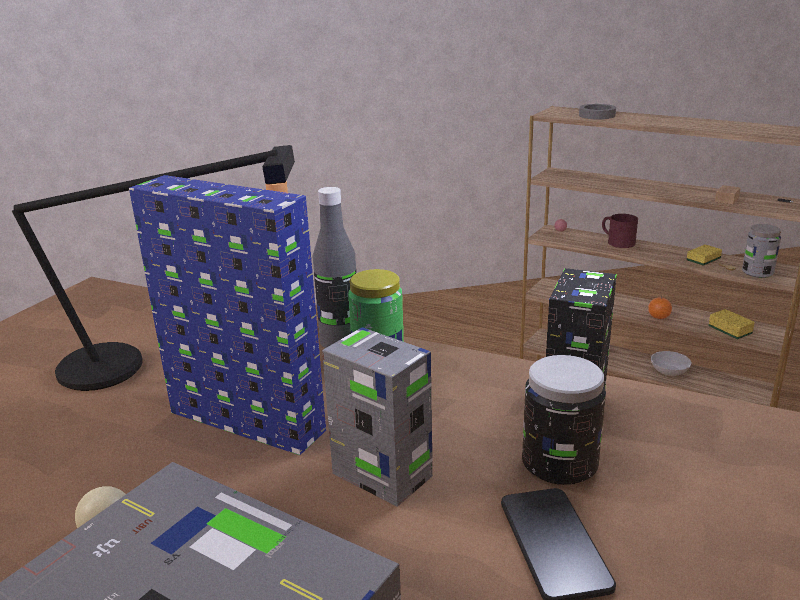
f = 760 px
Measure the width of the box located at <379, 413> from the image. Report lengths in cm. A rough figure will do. 11 centimeters
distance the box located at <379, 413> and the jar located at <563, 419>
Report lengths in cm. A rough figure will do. 19 centimeters
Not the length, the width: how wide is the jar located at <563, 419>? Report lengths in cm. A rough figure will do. 8 centimeters
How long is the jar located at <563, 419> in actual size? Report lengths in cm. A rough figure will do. 14 centimeters
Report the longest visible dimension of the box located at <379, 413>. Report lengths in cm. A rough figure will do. 17 centimeters
